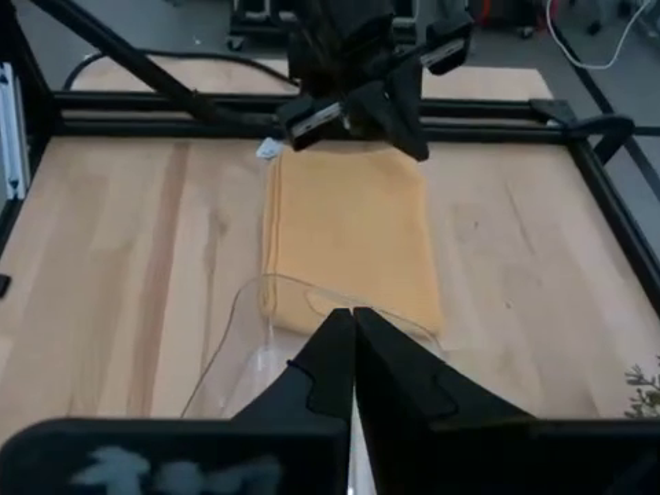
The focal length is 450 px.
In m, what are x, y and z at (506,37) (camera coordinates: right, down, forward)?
(0.914, -1.089, 2.348)

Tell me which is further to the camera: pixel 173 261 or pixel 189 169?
pixel 189 169

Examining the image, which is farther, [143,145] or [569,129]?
[569,129]

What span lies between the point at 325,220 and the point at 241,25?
1850 mm

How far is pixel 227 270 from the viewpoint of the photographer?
476 millimetres

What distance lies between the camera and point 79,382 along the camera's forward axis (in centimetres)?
39.2

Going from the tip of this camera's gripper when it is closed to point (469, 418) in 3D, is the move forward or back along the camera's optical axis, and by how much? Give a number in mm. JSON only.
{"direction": "back", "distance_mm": 52}

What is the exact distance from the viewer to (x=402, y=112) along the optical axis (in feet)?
1.220

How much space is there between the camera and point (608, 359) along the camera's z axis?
0.466 metres

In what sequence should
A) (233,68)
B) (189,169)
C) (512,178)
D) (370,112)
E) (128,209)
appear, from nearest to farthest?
(370,112), (128,209), (189,169), (512,178), (233,68)

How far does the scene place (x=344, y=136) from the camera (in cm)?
58.9

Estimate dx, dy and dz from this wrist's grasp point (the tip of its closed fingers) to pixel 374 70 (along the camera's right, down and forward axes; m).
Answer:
(0.032, -0.166, 0.262)

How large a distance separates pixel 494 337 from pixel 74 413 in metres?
0.408

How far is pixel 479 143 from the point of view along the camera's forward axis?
2.090 ft

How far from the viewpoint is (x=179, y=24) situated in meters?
2.114

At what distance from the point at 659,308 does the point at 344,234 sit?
0.356m

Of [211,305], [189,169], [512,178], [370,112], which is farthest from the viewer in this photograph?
[512,178]

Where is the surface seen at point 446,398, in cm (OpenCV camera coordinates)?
(1.6, 2.1, 6.3)

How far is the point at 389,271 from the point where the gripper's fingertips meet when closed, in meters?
0.380

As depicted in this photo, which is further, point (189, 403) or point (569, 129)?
point (569, 129)

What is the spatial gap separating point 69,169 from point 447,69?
451 mm

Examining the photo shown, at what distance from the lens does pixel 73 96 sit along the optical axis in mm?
576

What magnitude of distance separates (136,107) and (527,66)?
2149 mm

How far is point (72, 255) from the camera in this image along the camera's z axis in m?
0.465

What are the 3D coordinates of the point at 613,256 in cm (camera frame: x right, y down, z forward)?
(33.8, 1.1, 54.4)

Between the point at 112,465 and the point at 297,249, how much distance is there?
450mm

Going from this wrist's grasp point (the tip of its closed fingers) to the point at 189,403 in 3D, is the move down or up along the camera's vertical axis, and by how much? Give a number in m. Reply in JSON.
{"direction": "down", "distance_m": 0.122}
